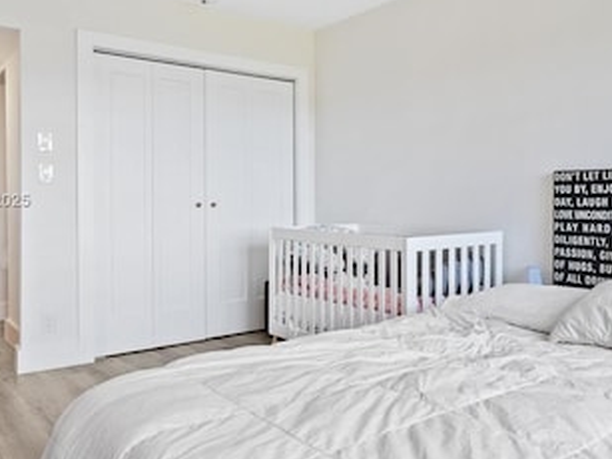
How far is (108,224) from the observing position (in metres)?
4.13

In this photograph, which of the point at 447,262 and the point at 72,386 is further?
the point at 72,386

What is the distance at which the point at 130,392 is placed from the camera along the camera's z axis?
154 cm

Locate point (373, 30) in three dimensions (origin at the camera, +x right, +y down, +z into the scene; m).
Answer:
(0.49, -1.39, 4.11)

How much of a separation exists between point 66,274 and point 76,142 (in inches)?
31.5

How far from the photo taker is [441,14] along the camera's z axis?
353 cm

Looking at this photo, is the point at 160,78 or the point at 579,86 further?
the point at 160,78

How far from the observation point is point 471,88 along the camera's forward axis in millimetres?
3331

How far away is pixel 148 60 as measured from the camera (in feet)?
13.8

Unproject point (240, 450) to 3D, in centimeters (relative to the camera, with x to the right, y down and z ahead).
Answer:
(-11, 41, 117)

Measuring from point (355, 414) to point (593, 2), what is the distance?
7.72 feet

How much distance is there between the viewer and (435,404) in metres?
1.36

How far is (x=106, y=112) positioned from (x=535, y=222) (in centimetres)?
277

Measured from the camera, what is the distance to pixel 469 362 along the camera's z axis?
5.73ft

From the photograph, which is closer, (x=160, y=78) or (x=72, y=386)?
(x=72, y=386)

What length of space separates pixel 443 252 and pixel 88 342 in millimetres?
2338

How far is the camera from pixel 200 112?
14.4 ft

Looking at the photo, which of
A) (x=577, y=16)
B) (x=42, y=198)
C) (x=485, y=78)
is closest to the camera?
(x=577, y=16)

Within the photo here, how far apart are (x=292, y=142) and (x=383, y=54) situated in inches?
42.9

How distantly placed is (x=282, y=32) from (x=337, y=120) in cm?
80

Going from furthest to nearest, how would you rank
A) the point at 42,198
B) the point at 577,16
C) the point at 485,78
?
the point at 42,198 → the point at 485,78 → the point at 577,16

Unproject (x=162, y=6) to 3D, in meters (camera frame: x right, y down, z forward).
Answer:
(-0.92, -1.49, 4.14)

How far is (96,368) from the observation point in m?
3.93
